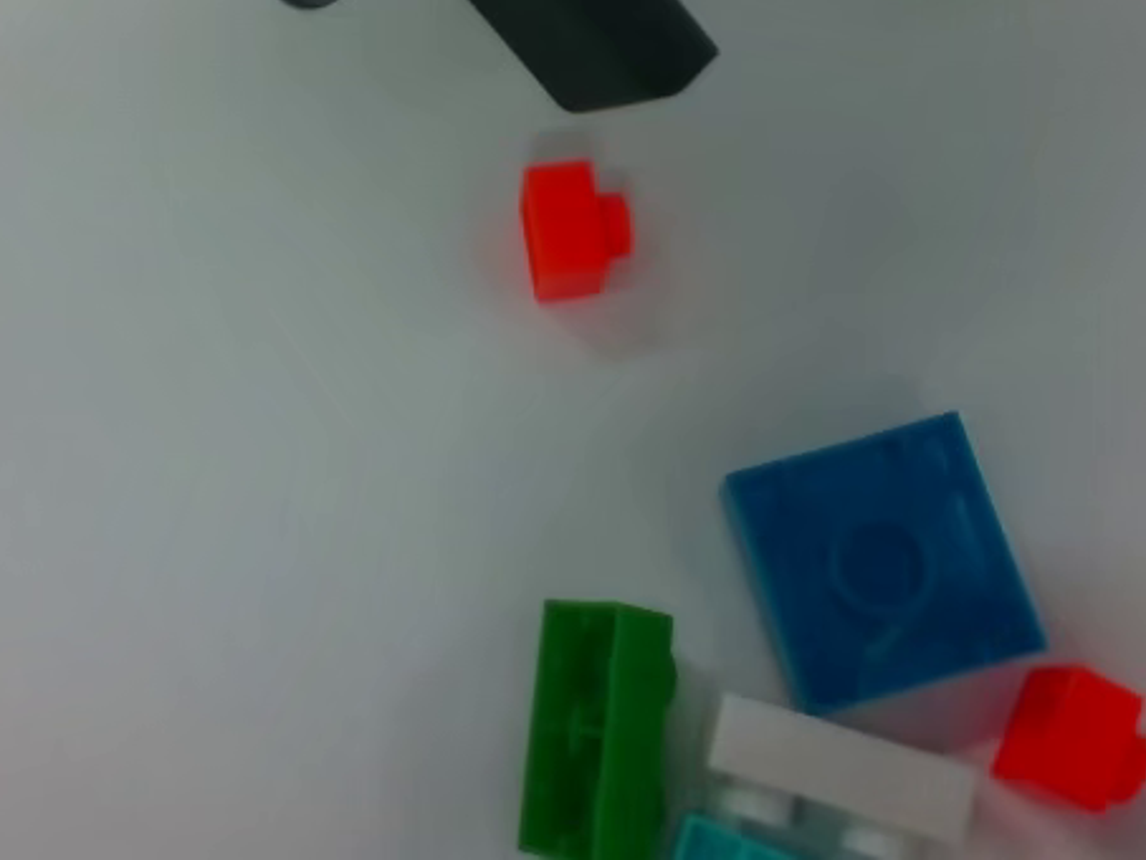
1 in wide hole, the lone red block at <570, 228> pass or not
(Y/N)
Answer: Y.
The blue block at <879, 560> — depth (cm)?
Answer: 19.8 cm.
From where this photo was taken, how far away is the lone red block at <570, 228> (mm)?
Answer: 207 mm.
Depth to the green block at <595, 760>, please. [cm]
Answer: 19.4 cm.
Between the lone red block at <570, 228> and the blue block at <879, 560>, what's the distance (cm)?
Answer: 5.8 cm.
